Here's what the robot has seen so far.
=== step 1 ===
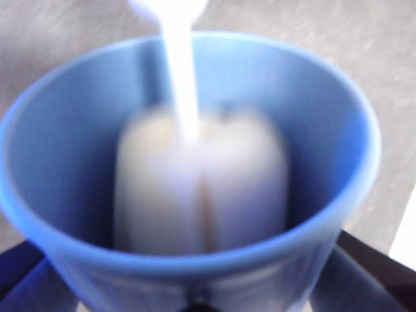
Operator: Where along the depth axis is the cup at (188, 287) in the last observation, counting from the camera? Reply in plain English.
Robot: 2.3 inches, roughly.
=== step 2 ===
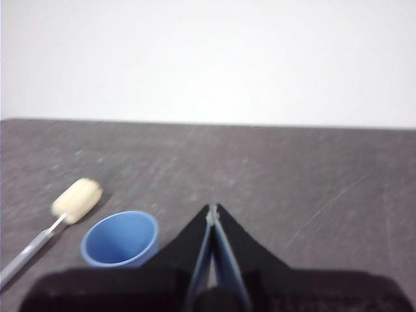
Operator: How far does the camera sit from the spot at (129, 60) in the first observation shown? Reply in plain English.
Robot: Approximately 4.1 inches.
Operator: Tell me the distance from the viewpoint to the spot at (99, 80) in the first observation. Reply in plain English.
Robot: That's 4.0 inches.
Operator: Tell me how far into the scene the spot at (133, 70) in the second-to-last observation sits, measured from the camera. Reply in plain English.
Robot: About 4.2 inches from the camera.
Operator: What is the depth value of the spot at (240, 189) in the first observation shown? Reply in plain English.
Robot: Around 4.3 inches.
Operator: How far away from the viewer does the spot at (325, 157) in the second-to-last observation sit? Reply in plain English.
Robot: Maybe 3.7 inches.
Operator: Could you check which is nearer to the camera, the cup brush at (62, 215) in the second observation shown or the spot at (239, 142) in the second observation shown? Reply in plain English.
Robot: Looks like the cup brush at (62, 215) in the second observation shown.
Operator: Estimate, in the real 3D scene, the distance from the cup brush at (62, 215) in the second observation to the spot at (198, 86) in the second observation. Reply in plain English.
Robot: About 18.0 inches apart.
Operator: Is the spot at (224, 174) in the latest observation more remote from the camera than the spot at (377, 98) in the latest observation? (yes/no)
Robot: no
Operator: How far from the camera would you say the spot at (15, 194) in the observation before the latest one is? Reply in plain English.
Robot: I'd say 2.4 inches.
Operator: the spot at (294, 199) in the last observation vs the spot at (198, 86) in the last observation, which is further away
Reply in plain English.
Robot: The more distant is the spot at (198, 86) in the last observation.
